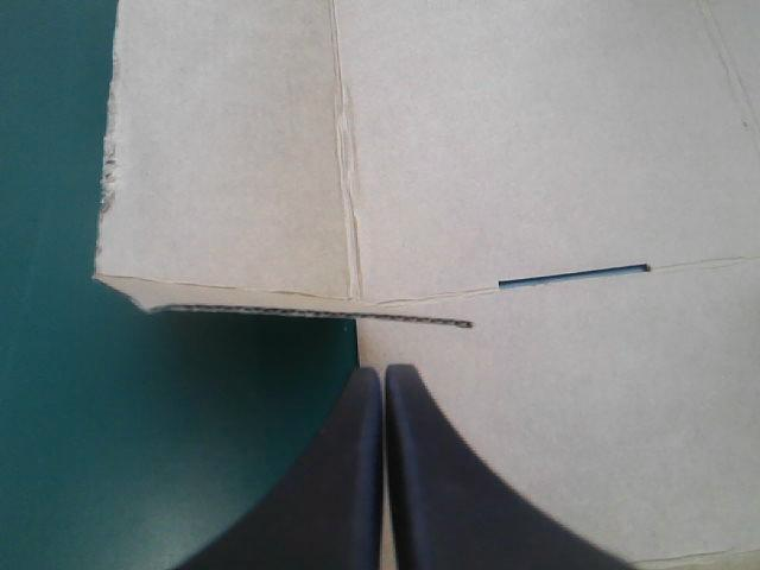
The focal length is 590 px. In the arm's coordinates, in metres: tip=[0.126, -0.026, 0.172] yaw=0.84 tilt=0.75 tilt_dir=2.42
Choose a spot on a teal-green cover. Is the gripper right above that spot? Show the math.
Teal-green cover: pixel (143, 451)
Going straight down, the gripper lands at: (385, 449)
Error right in the picture ≈ -0.095 m
Error up in the picture ≈ 0.002 m
Picture right, in the arm's axes = (cos(yaw), sin(yaw)) = (cos(0.84), sin(0.84)) = (0.667, 0.745)
Picture up, in the arm's axes = (-sin(yaw), cos(yaw)) = (-0.745, 0.667)
Move = error right · picture right + error up · picture up = -0.095 · (0.667, 0.745) + 0.002 · (-0.745, 0.667) = (-0.065, -0.069) m
Goal = tip + move = (0.126, -0.026) + (-0.065, -0.069) = (0.061, -0.095) m
Distance to move = √((-0.065)² + (-0.069)²) = 0.095 m
Lined up (within 0.02 m)? 0.095 ≥ 0.02, so no
